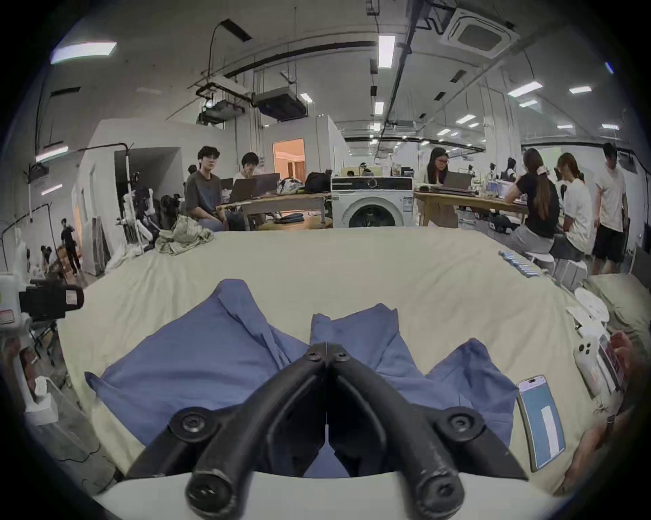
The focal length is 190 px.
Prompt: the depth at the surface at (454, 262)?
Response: I'd say 528 millimetres.

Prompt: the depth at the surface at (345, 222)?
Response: I'd say 1386 millimetres.

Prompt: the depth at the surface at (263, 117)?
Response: I'd say 5113 millimetres.

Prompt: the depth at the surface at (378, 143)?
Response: I'd say 6627 millimetres.

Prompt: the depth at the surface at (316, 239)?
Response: I'd say 846 millimetres.

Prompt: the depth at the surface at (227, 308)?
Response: I'd say 368 millimetres.

